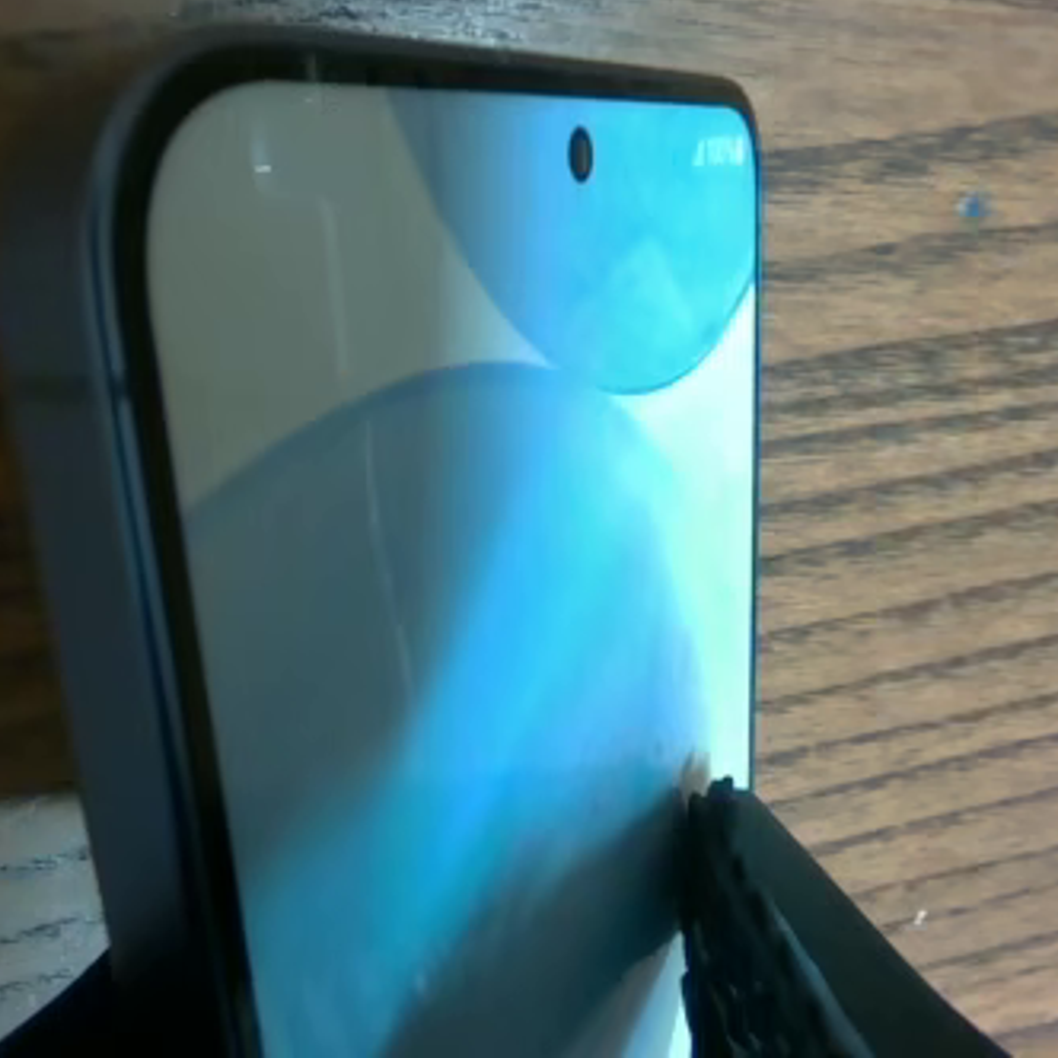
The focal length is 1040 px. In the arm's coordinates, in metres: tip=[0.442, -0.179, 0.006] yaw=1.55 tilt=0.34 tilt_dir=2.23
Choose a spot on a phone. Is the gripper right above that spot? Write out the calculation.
Phone: pixel (380, 256)
Going straight down, the gripper lands at: (460, 852)
Offset right in the picture ≈ -0.011 m
Offset up in the picture ≈ 0.054 m
Picture right, in the arm's axes = (cos(yaw), sin(yaw)) = (cos(1.55), sin(1.55)) = (0.021, 1.000)
Picture up, in the arm's axes = (-sin(yaw), cos(yaw)) = (-1.000, 0.021)
Move = offset right × picture right + offset up × picture up = -0.011 × (0.021, 1.000) + 0.054 × (-1.000, 0.021) = (-0.054, -0.010) m
Goal = tip + move = (0.442, -0.179) + (-0.054, -0.010) = (0.388, -0.189) m
Length of the move = √((-0.054)² + (-0.010)²) = 0.055 m
Lined up (within 0.02 m)? 0.055 ≥ 0.02, so no
